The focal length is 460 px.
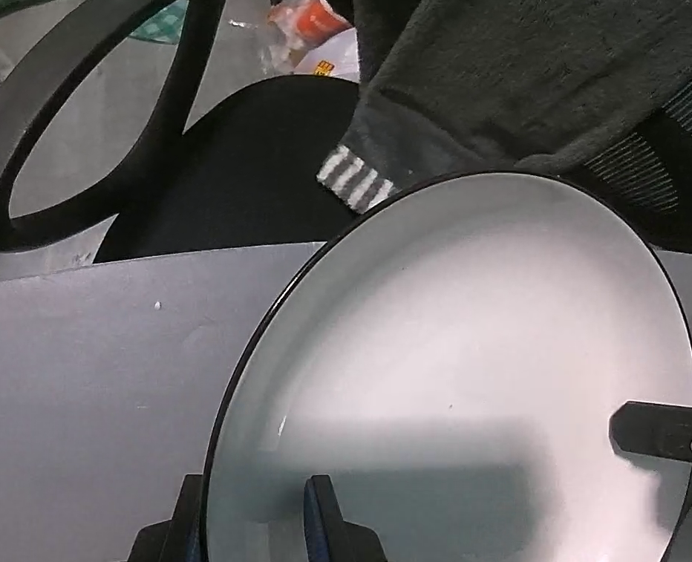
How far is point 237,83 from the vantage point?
929 mm

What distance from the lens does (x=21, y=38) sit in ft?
2.742

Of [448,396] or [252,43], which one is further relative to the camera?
[252,43]

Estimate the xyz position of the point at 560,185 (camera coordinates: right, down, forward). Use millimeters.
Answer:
(65, -30, 124)

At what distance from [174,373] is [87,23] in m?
0.253

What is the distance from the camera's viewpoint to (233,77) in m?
0.930

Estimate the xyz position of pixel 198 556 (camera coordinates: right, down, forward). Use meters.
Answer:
(-0.031, 0.060, 0.082)

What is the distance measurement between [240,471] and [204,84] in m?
0.985

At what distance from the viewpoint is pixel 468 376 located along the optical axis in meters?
0.136

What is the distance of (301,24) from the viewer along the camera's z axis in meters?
0.801

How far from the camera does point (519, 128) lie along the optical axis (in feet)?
1.242

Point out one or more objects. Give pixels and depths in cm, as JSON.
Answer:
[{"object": "dark garment", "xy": [517, 18], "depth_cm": 29.7}, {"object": "grey table", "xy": [20, 390], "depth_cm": 13.0}, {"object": "black office chair", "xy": [109, 115], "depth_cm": 85.1}]

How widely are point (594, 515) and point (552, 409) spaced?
49mm

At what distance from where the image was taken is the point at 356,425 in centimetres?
12.1

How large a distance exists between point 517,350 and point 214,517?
0.105 meters

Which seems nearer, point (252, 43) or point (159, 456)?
point (159, 456)

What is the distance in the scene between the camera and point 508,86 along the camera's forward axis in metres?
0.350

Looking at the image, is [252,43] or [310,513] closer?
[310,513]
